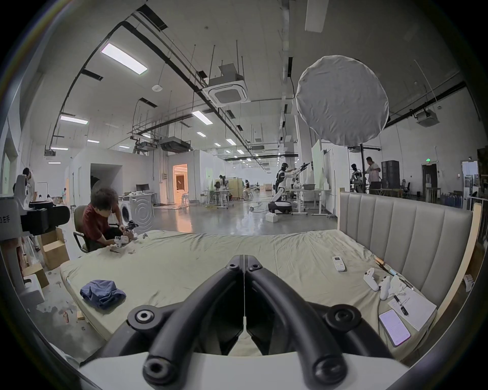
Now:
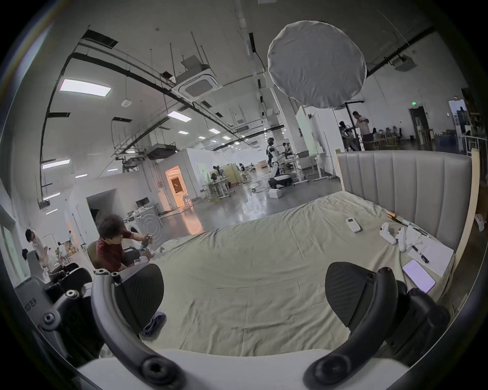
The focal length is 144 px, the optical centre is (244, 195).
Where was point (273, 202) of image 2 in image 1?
[267, 225]
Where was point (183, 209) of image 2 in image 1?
[179, 207]
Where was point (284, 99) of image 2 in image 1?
[305, 129]
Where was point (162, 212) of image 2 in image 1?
[158, 203]
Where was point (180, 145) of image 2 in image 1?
[195, 145]
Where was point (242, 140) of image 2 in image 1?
[254, 158]
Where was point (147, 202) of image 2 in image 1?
[146, 189]
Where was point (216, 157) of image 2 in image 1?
[225, 167]
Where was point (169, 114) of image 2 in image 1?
[193, 112]
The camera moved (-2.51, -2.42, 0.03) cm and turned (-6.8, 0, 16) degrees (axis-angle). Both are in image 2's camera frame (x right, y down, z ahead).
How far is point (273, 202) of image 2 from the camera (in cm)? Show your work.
In image 1: (267, 225)
Lens distortion: small
With the camera's turn undone = (267, 225) rotated by (6.8, 0, -16) degrees = (272, 200)
Parallax in y = 200 - 202 = -2 px, too small to triangulate
Depth ≈ 320.6 cm
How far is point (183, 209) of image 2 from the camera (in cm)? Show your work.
In image 1: (179, 207)
Lens distortion: small
With the camera's turn undone = (179, 207) rotated by (6.8, 0, -16) degrees = (183, 207)
Parallax in y = 207 - 209 = -2 px, too small to triangulate
Depth ≈ 650.7 cm
